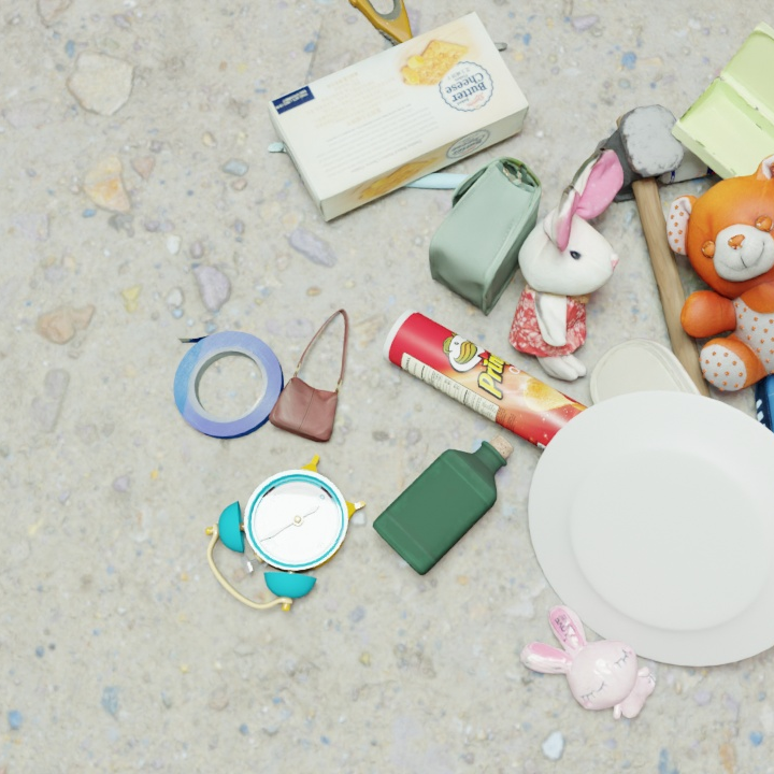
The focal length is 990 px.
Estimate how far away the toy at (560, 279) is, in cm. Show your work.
Opposite edges: (607, 148), (544, 370)
True size across the view ≈ 19.4 cm
Size in the image = √((607 - 544)² + (370 - 148)²) = 231 px
Depth = focal length × true size / size in the image = 990 × 19.4 / 231 = 83.1 cm
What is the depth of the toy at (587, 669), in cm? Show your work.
Opposite edges: (530, 643), (635, 718)
True size across the view ≈ 10.8 cm
Size in the image = √((635 - 530)² + (718 - 643)²) = 129 px
Depth = focal length × true size / size in the image = 990 × 10.8 / 129 = 82.9 cm
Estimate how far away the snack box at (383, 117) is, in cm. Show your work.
Opposite edges: (294, 166), (507, 66)
True size across the view ≈ 21.1 cm
Size in the image = √((507 - 294)² + (166 - 66)²) = 235 px
Depth = focal length × true size / size in the image = 990 × 21.1 / 235 = 88.9 cm
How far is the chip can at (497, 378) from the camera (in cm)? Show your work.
Opposite edges: (390, 330), (563, 427)
True size across the view ≈ 16.9 cm
Size in the image = √((563 - 390)² + (427 - 330)²) = 198 px
Depth = focal length × true size / size in the image = 990 × 16.9 / 198 = 84.5 cm
